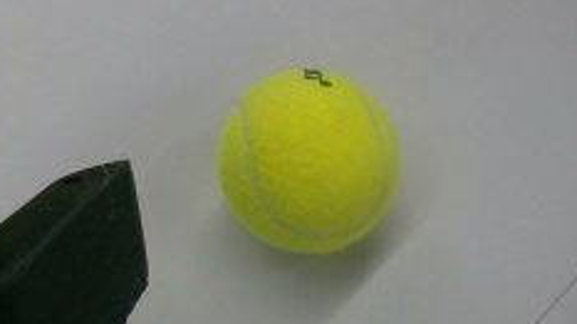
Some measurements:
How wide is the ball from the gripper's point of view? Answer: 6.1 cm
